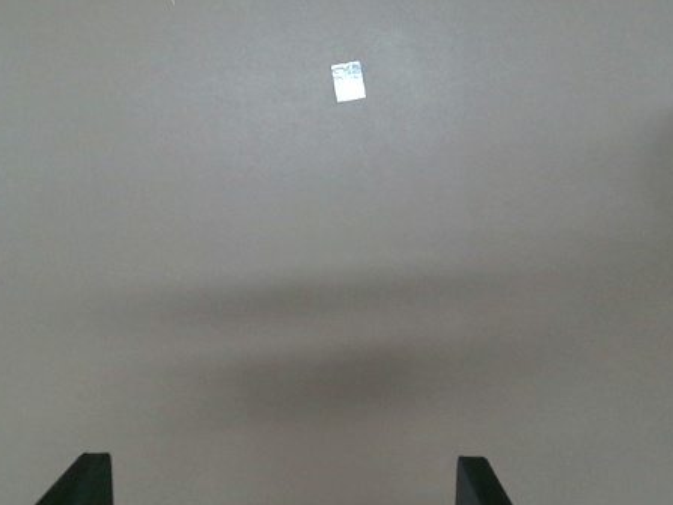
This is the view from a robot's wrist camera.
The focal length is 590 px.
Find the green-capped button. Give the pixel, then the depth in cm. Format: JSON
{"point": null, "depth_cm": null}
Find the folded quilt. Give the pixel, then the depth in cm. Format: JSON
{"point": null, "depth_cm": null}
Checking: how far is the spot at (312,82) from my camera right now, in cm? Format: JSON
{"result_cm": 48.7}
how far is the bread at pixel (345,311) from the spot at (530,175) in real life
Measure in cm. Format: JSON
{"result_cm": null}
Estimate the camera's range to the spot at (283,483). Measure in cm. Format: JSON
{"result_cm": 53.6}
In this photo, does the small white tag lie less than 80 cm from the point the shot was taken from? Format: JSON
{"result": true}
